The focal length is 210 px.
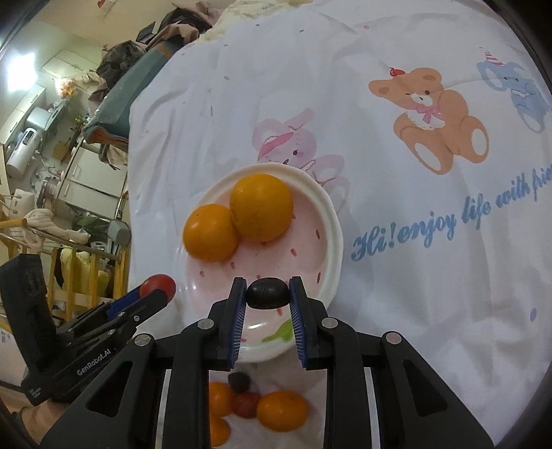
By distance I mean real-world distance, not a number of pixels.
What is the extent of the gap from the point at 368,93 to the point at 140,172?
0.421 meters

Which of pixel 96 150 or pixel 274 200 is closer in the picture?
pixel 274 200

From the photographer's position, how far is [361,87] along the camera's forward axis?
0.179 metres

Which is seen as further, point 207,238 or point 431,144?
point 207,238

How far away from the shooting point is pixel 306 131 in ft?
0.697

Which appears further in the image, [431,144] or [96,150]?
[96,150]

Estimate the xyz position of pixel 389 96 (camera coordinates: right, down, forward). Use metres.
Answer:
(0.122, -0.135, 0.158)

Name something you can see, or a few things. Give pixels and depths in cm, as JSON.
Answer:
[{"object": "white cartoon-printed cloth", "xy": [431, 241], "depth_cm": 11.5}, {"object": "small dark plum-like fruit", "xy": [267, 293], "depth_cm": 11.2}]

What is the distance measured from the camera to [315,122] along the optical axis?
20.7 cm

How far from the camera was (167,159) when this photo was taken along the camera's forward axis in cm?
34.9

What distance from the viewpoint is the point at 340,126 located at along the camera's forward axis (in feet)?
0.612

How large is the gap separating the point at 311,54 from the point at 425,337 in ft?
1.201

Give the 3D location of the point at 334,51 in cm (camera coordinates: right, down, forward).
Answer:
(9.3, -25.0, 21.0)

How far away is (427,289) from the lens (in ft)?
0.356

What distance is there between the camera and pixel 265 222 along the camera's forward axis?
0.177m

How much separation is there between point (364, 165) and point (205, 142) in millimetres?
245

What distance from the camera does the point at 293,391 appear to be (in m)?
0.149

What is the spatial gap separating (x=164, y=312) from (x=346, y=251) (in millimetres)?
242
